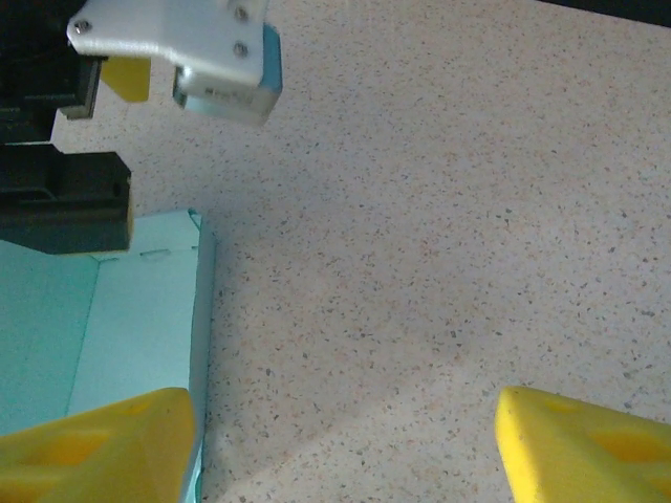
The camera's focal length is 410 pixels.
Between the surface at (464, 453) and the surface at (396, 192), the one lying at greater depth is the surface at (396, 192).
Looking through the camera, the surface at (179, 443) is about 88 mm away.
Seen from the camera, the surface at (355, 368) lies at a depth of 265 mm.
